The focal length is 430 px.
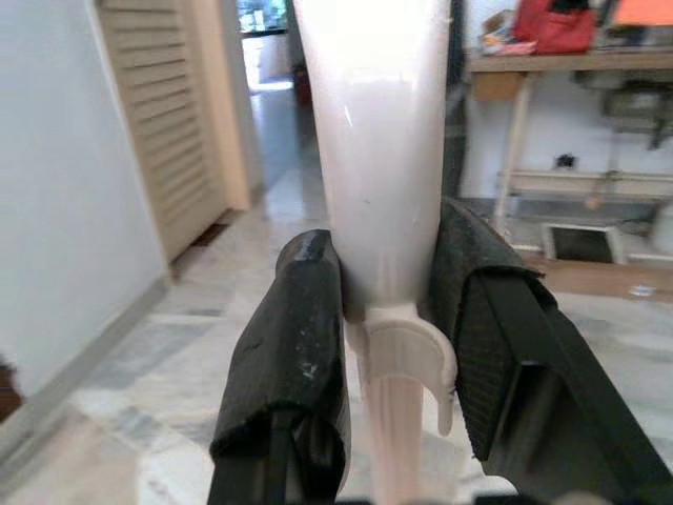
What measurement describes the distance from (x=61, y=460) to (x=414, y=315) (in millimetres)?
1171

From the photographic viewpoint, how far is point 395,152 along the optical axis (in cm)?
6.9

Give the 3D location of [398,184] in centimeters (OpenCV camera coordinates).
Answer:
(1.0, -1.0, 7.2)

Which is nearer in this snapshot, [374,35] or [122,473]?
[374,35]

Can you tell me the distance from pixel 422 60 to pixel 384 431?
8.6 cm

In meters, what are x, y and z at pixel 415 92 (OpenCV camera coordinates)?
(0.012, -0.024, 0.067)

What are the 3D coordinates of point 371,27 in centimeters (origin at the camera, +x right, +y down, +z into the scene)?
(0.5, -3.2, 6.3)

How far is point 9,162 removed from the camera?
922 millimetres

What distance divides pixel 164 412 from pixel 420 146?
115.1 cm

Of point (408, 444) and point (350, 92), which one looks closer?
point (350, 92)

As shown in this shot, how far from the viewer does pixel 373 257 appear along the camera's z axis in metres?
0.08

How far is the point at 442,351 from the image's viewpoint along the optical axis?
2.76 inches

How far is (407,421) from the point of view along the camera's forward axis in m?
0.10

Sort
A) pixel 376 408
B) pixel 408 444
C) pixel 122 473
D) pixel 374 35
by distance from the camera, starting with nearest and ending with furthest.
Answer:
pixel 374 35
pixel 376 408
pixel 408 444
pixel 122 473

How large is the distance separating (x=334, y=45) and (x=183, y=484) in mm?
1041

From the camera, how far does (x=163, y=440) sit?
0.98 metres

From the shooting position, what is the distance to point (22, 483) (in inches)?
35.69

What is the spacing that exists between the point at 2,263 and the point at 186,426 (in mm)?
542

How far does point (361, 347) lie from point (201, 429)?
106.0 cm

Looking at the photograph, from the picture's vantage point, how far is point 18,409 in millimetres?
965

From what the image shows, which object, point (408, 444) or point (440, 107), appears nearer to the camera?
point (440, 107)

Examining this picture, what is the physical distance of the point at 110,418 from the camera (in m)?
1.04

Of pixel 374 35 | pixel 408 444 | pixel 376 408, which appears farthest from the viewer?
pixel 408 444
